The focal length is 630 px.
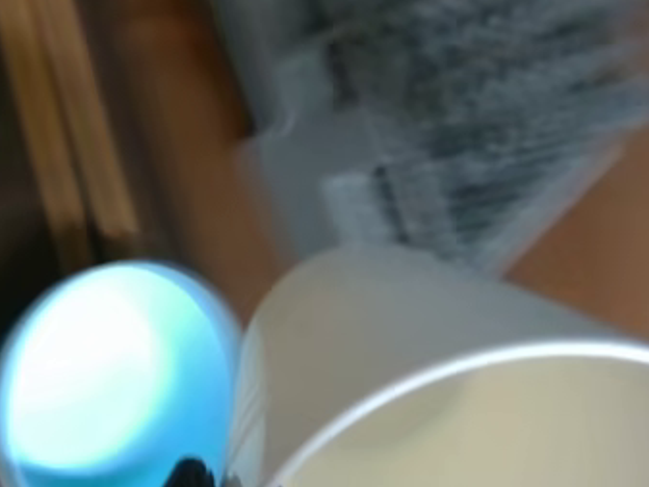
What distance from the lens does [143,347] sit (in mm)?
303

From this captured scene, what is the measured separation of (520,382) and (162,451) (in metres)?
0.215

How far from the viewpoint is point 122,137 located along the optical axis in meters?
0.317

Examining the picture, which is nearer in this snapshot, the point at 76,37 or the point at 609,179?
the point at 76,37

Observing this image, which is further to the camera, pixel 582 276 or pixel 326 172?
pixel 582 276

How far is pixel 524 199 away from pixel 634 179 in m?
0.300

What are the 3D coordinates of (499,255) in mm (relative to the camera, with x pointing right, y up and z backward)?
(134, -10, -524)

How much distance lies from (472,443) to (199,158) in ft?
0.874

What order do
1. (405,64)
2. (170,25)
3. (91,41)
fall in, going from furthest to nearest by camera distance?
(405,64)
(170,25)
(91,41)

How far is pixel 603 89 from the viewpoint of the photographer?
72.4 cm

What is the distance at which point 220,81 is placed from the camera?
382 mm

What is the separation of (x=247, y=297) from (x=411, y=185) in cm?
11.5

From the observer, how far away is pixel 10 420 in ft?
0.812

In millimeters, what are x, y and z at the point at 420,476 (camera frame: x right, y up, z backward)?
(19, -48, -132)

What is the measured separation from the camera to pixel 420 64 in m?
0.520

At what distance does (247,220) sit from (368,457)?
0.262m

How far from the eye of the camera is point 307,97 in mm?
347

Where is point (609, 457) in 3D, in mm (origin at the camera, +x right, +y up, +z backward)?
(47, -36, -112)

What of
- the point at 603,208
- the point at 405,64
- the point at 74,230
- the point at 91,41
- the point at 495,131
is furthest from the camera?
the point at 603,208

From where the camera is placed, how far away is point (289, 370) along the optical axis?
0.082m

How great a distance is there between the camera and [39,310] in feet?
0.747

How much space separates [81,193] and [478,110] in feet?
1.271
